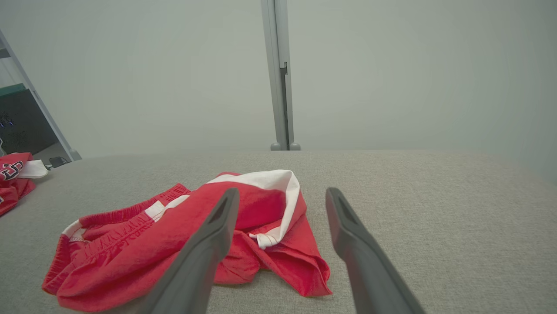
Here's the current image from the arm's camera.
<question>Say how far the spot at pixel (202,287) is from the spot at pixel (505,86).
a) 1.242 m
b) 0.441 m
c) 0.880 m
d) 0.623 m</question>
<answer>c</answer>
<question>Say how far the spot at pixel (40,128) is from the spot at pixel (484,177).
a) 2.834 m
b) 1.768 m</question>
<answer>a</answer>
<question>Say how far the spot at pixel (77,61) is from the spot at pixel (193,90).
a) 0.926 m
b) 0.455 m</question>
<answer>b</answer>
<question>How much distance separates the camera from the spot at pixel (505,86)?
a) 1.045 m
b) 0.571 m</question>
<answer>b</answer>
